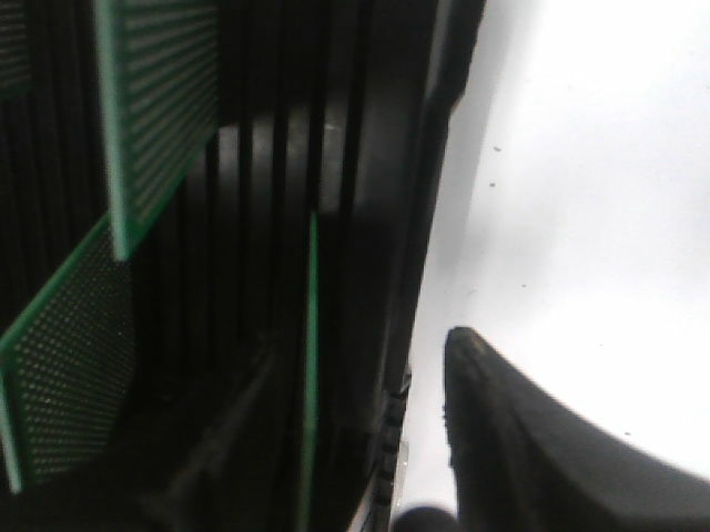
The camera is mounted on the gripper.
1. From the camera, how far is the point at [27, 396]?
9.7 cm from the camera.
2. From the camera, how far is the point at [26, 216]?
16.2 cm from the camera.
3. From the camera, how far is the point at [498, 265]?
15.6 cm from the camera.
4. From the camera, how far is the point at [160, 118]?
9.2 cm from the camera.
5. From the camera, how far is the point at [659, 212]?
13.9 cm from the camera.
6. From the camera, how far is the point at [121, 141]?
7.6 cm from the camera.
